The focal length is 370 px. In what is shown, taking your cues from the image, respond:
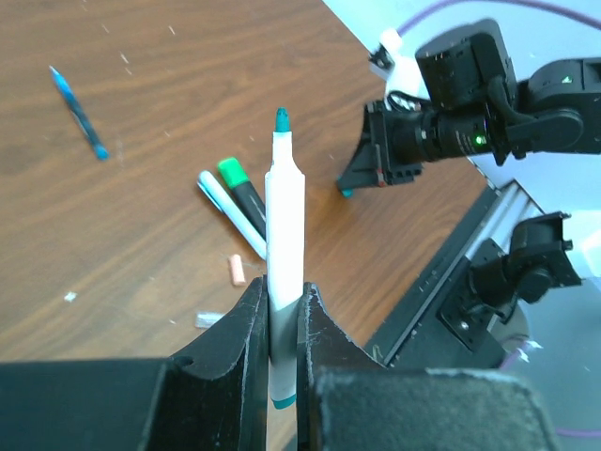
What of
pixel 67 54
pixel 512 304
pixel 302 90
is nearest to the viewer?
pixel 67 54

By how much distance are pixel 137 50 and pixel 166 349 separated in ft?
1.22

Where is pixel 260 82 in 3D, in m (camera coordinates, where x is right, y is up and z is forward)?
(-0.067, 0.214, 0.534)

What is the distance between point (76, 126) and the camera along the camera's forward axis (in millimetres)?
382

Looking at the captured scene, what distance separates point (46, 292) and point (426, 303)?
1.398ft

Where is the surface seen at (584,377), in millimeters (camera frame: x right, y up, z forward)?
(422, -225, 549)

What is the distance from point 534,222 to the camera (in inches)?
17.56

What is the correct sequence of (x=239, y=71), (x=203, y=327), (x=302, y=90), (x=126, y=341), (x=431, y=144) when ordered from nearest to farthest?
(x=126, y=341), (x=203, y=327), (x=431, y=144), (x=239, y=71), (x=302, y=90)

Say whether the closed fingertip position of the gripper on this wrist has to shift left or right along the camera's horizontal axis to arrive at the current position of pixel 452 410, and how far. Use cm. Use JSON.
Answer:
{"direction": "right", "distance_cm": 2.1}

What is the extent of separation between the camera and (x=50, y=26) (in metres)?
0.42

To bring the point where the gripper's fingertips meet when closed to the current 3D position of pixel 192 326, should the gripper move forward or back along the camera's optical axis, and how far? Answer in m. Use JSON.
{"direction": "forward", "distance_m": 0.199}

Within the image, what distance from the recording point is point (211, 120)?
464 millimetres

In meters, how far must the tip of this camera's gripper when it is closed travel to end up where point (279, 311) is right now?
0.03

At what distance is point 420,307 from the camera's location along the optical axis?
48.2 cm

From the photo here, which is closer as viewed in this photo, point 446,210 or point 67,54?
point 67,54

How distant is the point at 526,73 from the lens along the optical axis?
61.6cm

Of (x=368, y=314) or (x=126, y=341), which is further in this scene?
(x=368, y=314)

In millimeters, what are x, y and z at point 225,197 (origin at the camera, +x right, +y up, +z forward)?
(-88, 34, 400)

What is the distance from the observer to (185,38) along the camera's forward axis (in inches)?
19.93

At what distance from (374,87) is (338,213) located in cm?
29.9

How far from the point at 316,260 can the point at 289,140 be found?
34.0 cm

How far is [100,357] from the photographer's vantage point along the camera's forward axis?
11.95 inches

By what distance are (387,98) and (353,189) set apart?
0.14 meters

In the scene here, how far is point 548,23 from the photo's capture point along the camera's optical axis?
0.56 m

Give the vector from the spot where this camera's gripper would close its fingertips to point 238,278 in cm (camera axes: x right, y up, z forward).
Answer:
(-6.2, -2.7, 23.0)

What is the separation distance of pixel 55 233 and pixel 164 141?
153mm
